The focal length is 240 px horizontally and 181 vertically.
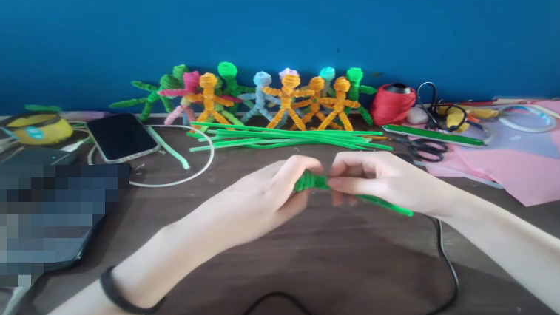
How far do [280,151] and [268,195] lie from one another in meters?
0.199

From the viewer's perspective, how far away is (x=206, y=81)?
354 mm

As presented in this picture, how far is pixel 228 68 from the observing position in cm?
35.8

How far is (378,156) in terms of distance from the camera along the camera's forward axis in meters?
0.211

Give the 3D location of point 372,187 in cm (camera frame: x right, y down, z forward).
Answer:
(7.8, 3.3, 19.8)

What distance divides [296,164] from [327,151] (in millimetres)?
192

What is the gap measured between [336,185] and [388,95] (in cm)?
25.8

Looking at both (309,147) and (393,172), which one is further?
(309,147)

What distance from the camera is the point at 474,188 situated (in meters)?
0.315

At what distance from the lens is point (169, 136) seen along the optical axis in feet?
1.348

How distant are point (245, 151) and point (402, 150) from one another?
254 mm

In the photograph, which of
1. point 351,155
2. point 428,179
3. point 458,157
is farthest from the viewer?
point 458,157

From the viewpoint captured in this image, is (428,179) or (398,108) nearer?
(428,179)

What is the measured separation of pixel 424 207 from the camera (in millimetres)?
186

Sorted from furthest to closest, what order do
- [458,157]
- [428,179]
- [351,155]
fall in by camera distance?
[458,157] → [351,155] → [428,179]

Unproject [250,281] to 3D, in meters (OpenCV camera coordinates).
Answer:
(-0.027, 0.154, 0.244)

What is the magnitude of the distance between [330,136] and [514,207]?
27.2 centimetres

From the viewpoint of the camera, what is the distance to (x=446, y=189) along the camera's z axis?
182 millimetres

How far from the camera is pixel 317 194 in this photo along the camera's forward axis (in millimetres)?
224

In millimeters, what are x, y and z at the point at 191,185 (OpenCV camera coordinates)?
(-118, 49, 339)

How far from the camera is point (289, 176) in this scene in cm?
19.4

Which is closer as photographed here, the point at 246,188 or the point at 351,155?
the point at 246,188

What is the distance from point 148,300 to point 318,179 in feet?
0.534
